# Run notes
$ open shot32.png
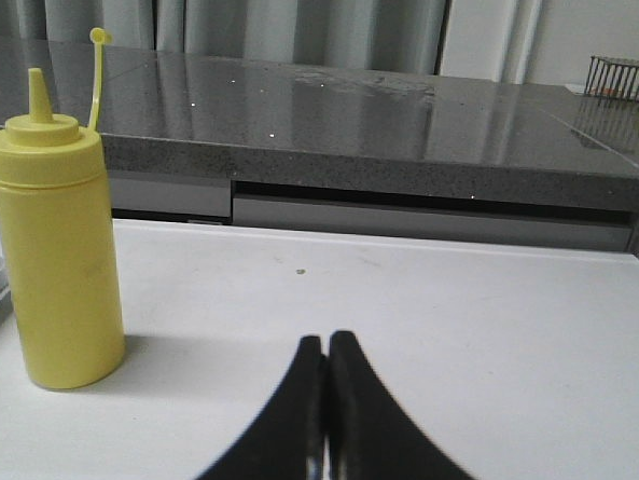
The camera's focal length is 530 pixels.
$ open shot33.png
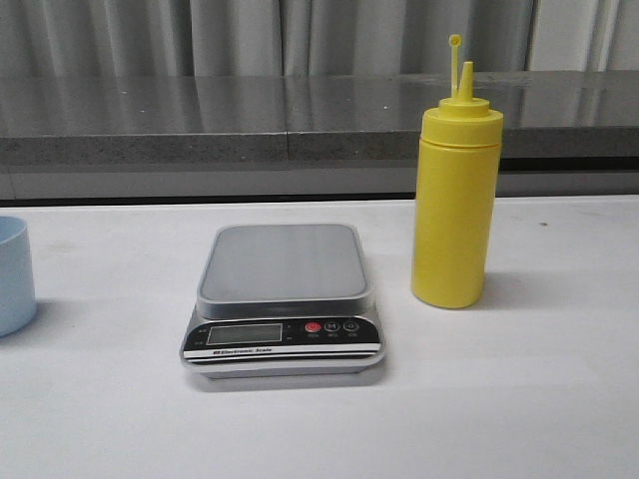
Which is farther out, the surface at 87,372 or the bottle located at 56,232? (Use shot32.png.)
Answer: surface at 87,372
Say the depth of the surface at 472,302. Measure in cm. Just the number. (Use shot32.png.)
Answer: 49.4
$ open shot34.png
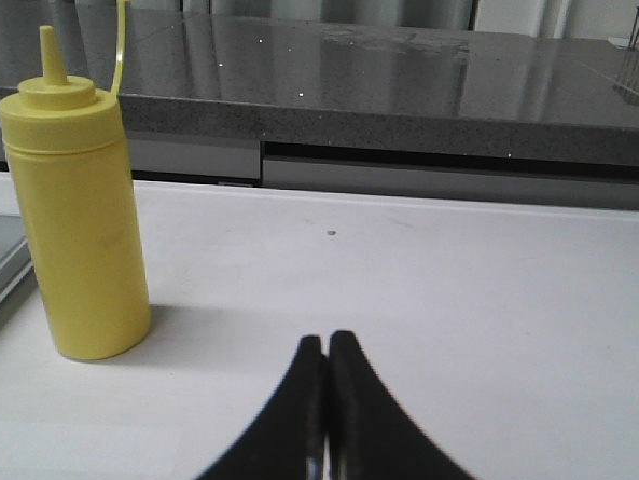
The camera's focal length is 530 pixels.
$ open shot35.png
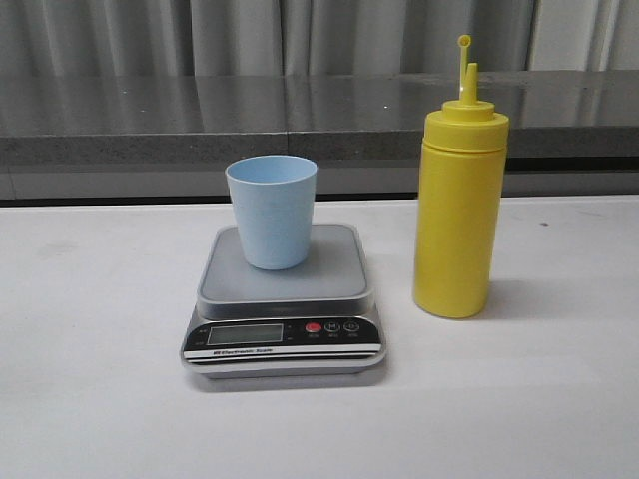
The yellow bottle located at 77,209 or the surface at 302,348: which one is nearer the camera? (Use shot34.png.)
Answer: surface at 302,348
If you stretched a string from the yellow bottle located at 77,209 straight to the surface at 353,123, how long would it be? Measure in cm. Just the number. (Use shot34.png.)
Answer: 31.4
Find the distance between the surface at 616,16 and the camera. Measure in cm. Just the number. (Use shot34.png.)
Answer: 103.4
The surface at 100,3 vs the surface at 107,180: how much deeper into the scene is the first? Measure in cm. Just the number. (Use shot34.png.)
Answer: 78.7
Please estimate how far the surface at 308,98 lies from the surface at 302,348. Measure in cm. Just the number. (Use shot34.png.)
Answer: 50.5
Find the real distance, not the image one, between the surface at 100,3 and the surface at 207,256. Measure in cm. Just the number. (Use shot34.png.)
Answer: 86.9
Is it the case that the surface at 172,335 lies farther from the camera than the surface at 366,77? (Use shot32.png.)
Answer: no
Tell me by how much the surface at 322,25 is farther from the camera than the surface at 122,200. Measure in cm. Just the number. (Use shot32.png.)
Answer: 53.0
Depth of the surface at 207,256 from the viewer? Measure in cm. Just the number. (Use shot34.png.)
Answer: 46.9
